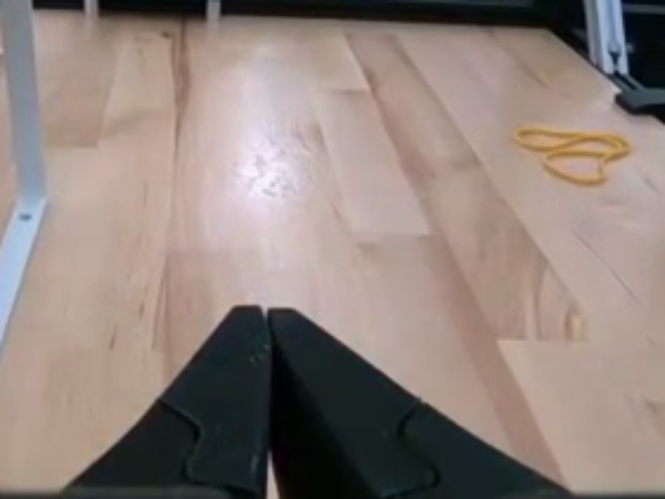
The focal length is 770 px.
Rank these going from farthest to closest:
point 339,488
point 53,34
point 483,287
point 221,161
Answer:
point 53,34
point 221,161
point 483,287
point 339,488

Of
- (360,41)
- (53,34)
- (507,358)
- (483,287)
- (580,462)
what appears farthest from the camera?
(360,41)

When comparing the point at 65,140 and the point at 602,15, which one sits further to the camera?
the point at 602,15

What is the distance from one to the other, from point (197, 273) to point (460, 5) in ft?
1.522

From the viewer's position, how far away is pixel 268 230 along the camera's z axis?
1.271ft

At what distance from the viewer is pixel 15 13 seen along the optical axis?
32.4cm

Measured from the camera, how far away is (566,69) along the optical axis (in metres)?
0.642

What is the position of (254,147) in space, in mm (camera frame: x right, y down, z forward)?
(-48, -62, 462)

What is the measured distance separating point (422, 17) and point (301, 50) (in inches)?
6.06

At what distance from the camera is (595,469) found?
28.6cm

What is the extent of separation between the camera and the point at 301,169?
17.55 inches

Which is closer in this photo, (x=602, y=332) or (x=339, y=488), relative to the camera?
(x=339, y=488)

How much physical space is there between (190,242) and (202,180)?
0.203ft

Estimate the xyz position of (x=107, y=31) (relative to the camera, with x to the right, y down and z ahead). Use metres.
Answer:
(-0.186, -0.181, 0.608)

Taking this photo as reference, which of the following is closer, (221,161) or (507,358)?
(507,358)

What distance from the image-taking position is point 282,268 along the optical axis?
0.361 meters

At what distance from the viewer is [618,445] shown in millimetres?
298

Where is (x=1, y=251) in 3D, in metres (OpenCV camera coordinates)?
(-0.155, 0.002, 0.339)

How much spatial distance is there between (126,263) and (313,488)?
286mm

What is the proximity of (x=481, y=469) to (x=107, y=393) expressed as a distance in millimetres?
237

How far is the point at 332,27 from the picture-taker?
674 millimetres

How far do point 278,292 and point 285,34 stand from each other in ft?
1.178

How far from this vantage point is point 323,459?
0.074 metres
